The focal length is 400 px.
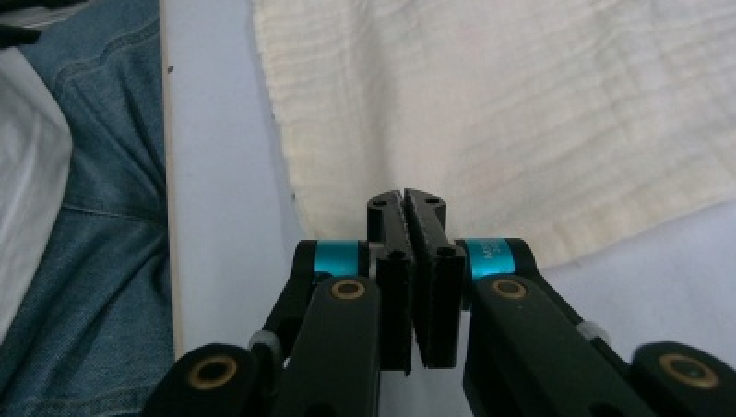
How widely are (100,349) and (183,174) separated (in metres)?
0.127

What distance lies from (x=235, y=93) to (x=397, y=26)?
0.221ft

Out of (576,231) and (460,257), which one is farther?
(576,231)

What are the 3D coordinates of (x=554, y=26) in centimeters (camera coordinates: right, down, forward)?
(6.8, -6.7, 14.8)

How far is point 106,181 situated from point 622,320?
275mm

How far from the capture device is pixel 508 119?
0.132 meters

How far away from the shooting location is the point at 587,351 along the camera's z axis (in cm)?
5.5

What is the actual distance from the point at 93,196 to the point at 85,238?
0.089 ft

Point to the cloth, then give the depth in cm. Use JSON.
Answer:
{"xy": [524, 107], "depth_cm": 13.3}

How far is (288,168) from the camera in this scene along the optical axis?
13.2cm

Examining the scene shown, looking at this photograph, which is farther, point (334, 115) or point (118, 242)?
point (118, 242)

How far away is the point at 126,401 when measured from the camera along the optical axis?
0.178m

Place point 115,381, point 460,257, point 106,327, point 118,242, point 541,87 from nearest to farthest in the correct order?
point 460,257 → point 541,87 → point 115,381 → point 106,327 → point 118,242

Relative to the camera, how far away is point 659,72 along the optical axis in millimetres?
134

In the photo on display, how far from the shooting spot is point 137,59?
0.920ft

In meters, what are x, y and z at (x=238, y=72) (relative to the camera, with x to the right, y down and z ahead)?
(-0.050, -0.053, 0.154)

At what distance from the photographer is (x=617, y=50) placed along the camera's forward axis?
14.0 centimetres

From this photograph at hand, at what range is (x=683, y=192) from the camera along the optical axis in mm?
115
